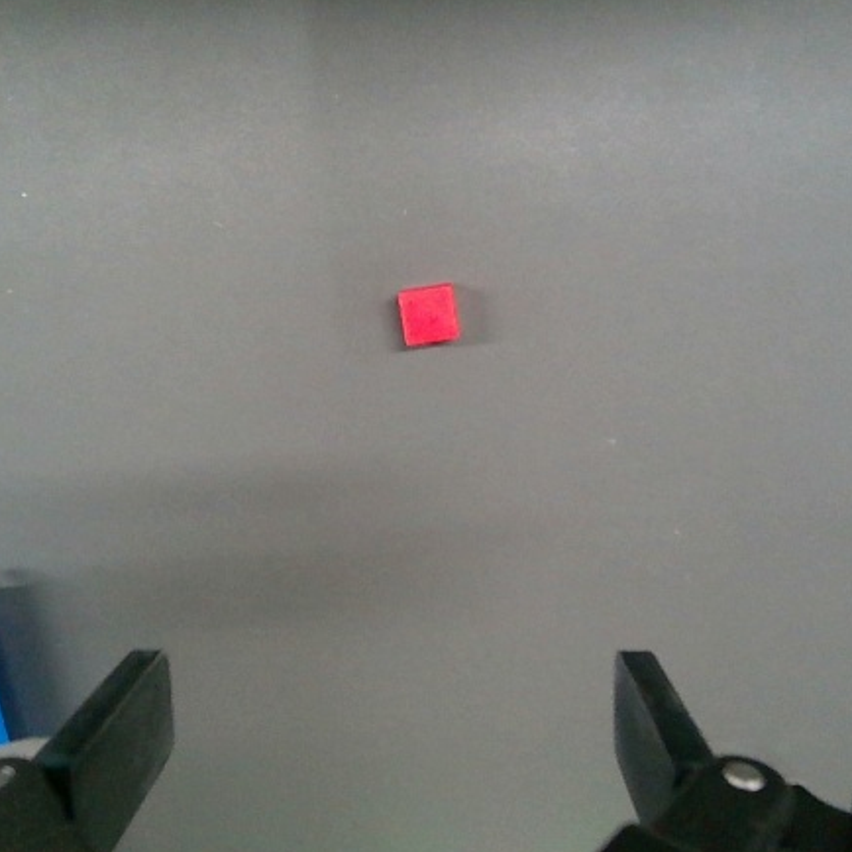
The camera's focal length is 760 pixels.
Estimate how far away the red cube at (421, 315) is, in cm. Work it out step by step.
Real size ≈ 3.9 cm
Endpoints: (400, 319), (457, 311)
Apparent size = √((457 - 400)² + (319 - 311)²) = 58 px
Distance = focal length · real size / apparent size = 760 · 3.9 / 58 = 51.1 cm
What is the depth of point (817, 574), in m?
0.57
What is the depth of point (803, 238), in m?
0.52
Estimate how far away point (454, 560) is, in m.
0.58
